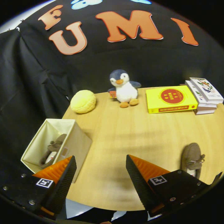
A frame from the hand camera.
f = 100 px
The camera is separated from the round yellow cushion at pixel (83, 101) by 55.9 cm.
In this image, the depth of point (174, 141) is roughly 34.8 cm.
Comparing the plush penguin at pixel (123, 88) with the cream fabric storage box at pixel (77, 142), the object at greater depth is the plush penguin.
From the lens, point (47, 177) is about 6.8 cm away.
